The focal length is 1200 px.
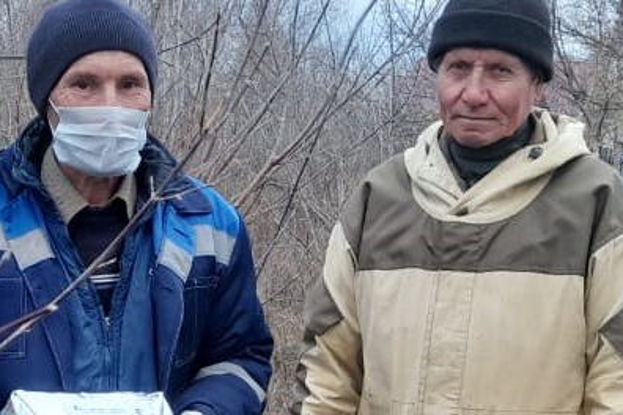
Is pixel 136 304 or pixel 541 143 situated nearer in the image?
pixel 136 304

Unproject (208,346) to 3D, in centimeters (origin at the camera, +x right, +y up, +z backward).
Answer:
(-22, -29, -251)

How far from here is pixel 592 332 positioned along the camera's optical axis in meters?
2.57

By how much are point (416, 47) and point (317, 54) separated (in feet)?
2.42

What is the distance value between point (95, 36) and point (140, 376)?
668 mm

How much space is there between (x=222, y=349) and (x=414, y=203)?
1.79 feet

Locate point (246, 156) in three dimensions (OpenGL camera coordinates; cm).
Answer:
(-33, 26, -608)

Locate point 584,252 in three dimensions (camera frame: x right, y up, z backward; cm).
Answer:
(56, -10, -257)

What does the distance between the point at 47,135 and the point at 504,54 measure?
100 centimetres

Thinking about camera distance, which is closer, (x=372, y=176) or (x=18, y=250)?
(x=18, y=250)

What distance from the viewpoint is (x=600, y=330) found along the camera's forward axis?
8.31 ft

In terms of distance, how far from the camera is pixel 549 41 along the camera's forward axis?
9.00 ft

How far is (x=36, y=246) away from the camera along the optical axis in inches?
87.5

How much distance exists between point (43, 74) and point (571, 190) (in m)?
1.13

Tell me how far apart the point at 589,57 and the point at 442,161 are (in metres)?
13.8

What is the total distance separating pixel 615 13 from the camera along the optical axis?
55.4 feet

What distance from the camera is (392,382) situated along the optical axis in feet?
8.67

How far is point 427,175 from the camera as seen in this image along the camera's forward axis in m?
2.71

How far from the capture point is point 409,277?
105 inches

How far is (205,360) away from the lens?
2522 millimetres

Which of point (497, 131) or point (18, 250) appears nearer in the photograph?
point (18, 250)
